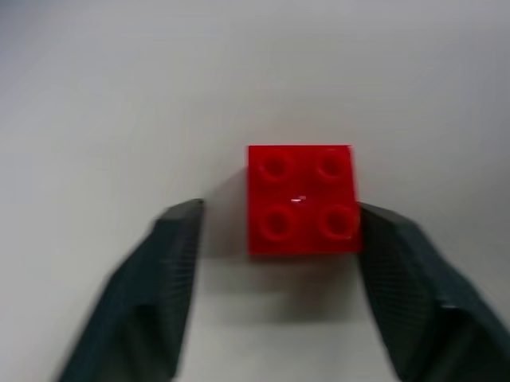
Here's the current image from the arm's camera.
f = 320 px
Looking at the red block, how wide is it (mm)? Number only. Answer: 30
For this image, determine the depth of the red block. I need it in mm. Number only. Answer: 89
